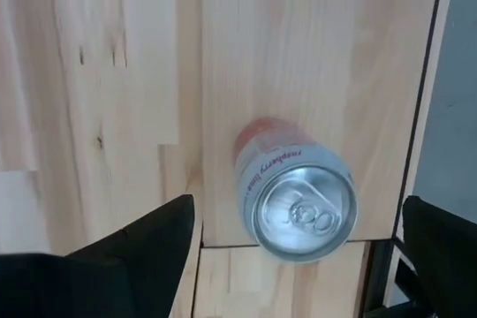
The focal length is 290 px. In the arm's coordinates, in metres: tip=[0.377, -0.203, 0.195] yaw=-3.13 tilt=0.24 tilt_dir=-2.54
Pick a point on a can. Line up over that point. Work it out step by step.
Can: pixel (297, 197)
Spot straight below the gripper: (274, 173)
Error right in the picture: about 0.013 m
Error up in the picture: about -0.014 m
Picture right, in the arm's axes = (cos(yaw), sin(yaw)) = (cos(-3.13), sin(-3.13)) = (-1.000, -0.012)
Picture up, in the arm's axes = (-sin(yaw), cos(yaw)) = (0.012, -1.000)
Move = error right * picture right + error up * picture up = 0.013 * (-1.000, -0.012) + (-0.014) * (0.012, -1.000) = (-0.013, 0.014) m
Target = tip + move = (0.377, -0.203) + (-0.013, 0.014) = (0.364, -0.189) m
Distance to move = sqrt((-0.013)^2 + 0.014^2) = 0.019 m
Already lined up (within 0.02 m)? 0.019 < 0.02, so yes
